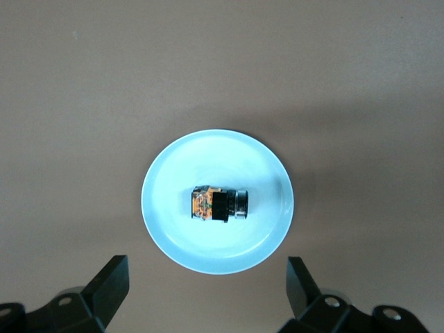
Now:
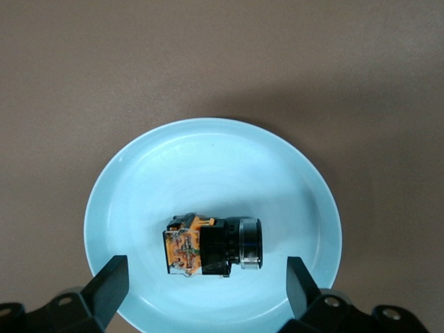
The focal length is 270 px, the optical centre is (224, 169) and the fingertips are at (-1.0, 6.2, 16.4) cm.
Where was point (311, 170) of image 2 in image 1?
[279, 165]
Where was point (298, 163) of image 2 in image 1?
[272, 160]
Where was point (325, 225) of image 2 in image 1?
[285, 198]
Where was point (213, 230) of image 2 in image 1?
[220, 194]
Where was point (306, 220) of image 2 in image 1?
[275, 194]
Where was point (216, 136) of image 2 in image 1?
[225, 140]
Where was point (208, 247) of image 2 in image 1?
[217, 203]
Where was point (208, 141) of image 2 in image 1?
[221, 143]
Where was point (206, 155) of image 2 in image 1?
[218, 150]
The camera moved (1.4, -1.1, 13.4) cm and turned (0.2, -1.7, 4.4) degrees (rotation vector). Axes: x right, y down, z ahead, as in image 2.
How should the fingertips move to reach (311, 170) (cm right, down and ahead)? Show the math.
Same point in image 1: (279, 165)
Lens distortion: small, but the point shifts too little to triangulate reliably
Estimated depth ≈ 17.8 cm
Right of the camera = (x - centre x) · depth / focal length = (311 - 224) · 17.8 / 270 = 5.7 cm
Down from the camera = (y - centre y) · depth / focal length = (170 - 169) · 17.8 / 270 = 0.1 cm
From the fingertips = (right, down, depth) - fingertips = (5.7, 0.1, 17.8) - (-1.0, 6.2, 16.4) = (6.7, -6.1, 1.4) cm
Would the fingertips close on that exact spot? no
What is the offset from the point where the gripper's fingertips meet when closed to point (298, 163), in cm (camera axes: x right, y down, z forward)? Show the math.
Same point in image 1: (272, 160)
Lens distortion: small
Without the rotation = (272, 160) rotated by (-0.2, 1.7, -4.4) degrees = (279, 157)
Disparity in x = 279 - 298 = -19 px
Pixels from centre = 279 - 224 = 55 px
Depth = (focal length · move right - pixels from centre · move ahead) / disparity = (270 · 1.4 - 55 · 13.4) / (-19) = (378 - 737) / (-19) = -359 / (-19) = 18.9 cm
Right of the camera = (x - centre x) · depth / focal length = (298 - 224) · 18.9 / 270 = 5.2 cm
Down from the camera = (y - centre y) · depth / focal length = (163 - 169) · 18.9 / 270 = -0.4 cm
From the fingertips = (right, down, depth) - fingertips = (5.2, -0.4, 18.9) - (-1.0, 6.2, 16.4) = (6.2, -6.6, 2.5) cm
Would the fingertips close on that exact spot? no
